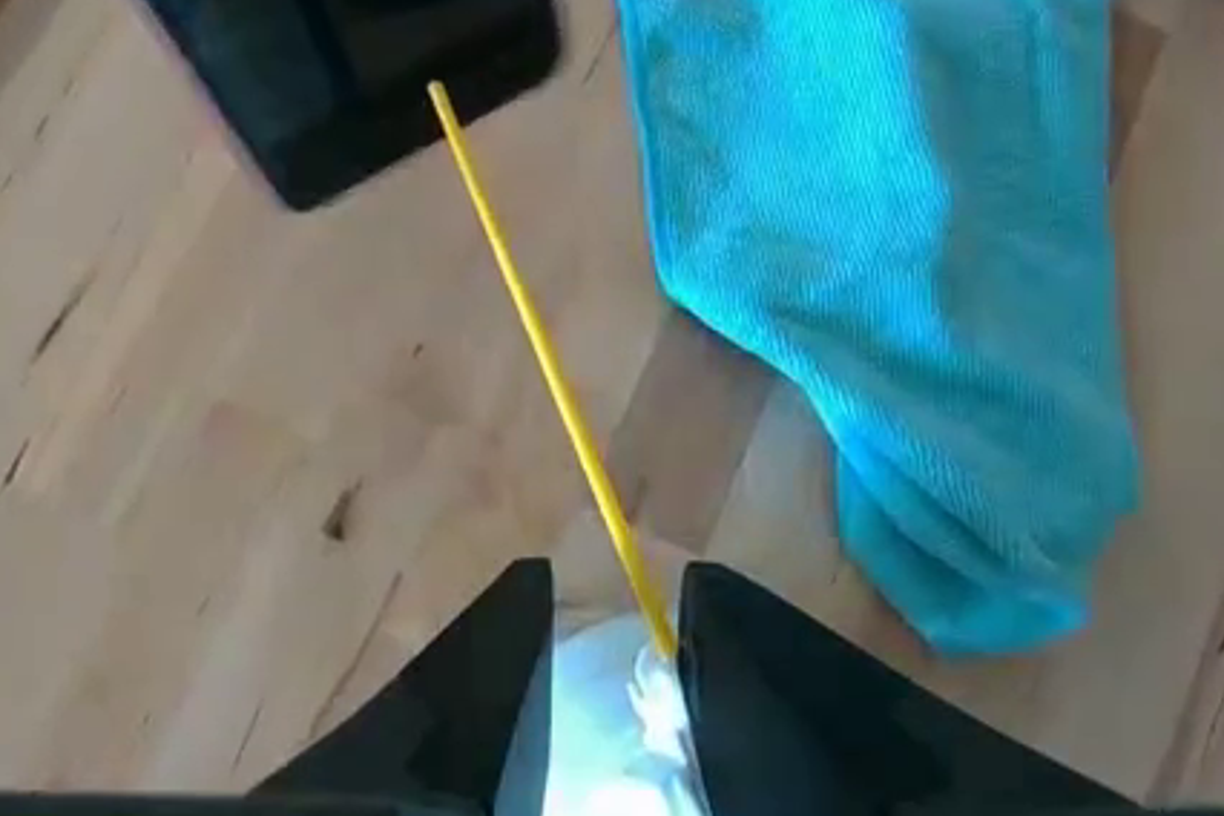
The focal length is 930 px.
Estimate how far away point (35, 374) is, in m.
0.273
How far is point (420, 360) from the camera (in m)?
0.279
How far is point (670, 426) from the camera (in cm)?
28.0
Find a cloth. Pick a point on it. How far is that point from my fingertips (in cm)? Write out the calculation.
Where the fingertips would meet: at (609, 604), depth: about 11.0 cm
Cloth: at (872, 50), depth: about 28.0 cm
Forward = object depth - fingertip depth = 28.0 - 11.0 = 17.0 cm
Right of the fingertips: about 9.5 cm
Down from the fingertips: about -13.7 cm
Distance = sqrt(forward^2 + right^2 + down^2) = sqrt(17.0^2 + 9.5^2 + (-13.7)^2) = 23.8 cm
